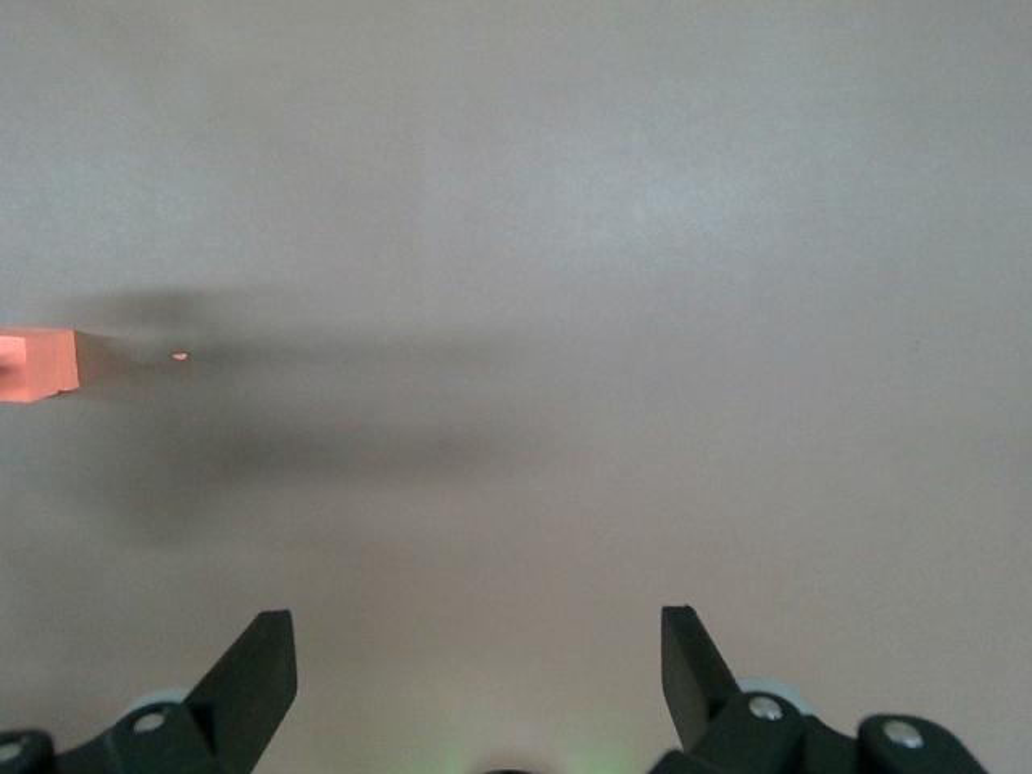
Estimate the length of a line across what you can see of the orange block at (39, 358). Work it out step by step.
True size: about 6.4 cm
Opposite edges: (39, 329), (39, 399)
Apparent size = 399 - 329 = 70 px
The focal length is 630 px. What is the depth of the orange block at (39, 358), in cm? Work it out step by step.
Depth = focal length * true size / apparent size = 630 * 6.4 / 70 = 57.6 cm
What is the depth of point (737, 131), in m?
0.554
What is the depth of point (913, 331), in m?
0.585
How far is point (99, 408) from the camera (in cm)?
63.1
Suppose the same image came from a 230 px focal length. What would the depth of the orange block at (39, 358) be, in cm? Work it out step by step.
Depth = focal length * true size / apparent size = 230 * 6.4 / 70 = 21.0 cm
